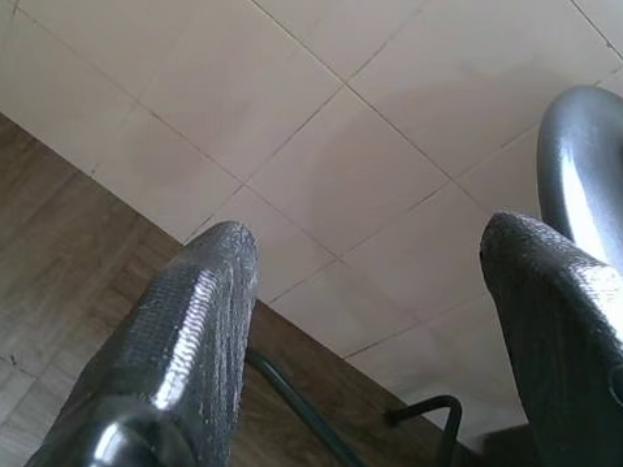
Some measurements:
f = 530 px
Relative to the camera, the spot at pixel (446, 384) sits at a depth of 100 cm.
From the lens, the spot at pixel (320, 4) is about 58 cm away.
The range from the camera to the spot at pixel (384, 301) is 88 cm.
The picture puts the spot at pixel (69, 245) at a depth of 80 cm.
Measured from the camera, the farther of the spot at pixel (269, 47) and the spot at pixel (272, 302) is the spot at pixel (272, 302).
